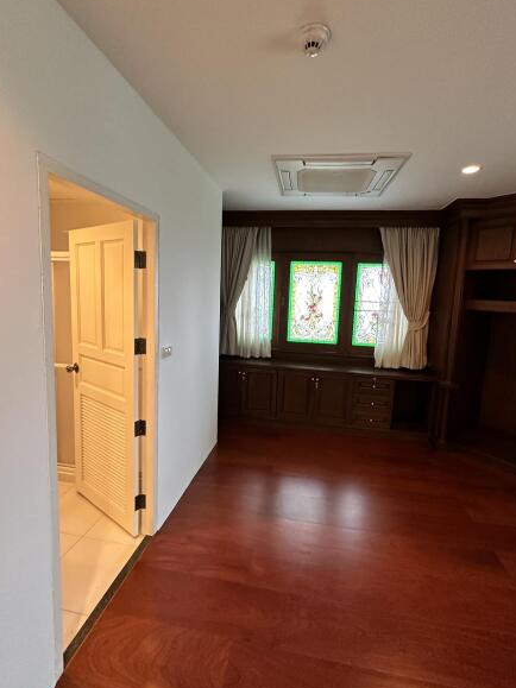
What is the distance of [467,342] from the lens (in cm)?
370

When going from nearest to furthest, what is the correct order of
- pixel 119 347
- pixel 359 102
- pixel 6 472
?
1. pixel 6 472
2. pixel 359 102
3. pixel 119 347

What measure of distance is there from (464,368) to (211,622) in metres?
3.35

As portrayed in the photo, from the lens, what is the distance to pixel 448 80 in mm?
1462

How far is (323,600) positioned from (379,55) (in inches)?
101

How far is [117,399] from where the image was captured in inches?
86.9

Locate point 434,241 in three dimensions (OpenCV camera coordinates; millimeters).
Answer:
(1999, -1169, 3871)

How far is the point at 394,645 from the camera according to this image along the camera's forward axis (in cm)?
166

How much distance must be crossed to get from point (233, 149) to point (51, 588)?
8.28ft

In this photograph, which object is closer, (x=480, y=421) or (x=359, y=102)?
(x=359, y=102)

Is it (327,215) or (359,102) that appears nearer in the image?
(359,102)

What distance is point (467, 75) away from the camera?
4.68 ft

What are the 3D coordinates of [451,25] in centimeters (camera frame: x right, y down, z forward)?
(67, -112, 116)

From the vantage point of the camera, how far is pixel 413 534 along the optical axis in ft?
7.99

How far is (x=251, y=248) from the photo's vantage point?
164 inches

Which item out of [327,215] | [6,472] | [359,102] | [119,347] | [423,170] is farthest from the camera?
[327,215]

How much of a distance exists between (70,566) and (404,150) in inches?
128

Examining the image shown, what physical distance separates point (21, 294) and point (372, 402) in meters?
3.64

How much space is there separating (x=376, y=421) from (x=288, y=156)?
2971 millimetres

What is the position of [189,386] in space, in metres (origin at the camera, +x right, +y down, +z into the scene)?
(-0.54, 0.33, 2.75)

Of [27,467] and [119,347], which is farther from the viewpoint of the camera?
[119,347]

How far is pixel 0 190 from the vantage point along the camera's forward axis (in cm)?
100

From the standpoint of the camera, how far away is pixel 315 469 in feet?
10.7
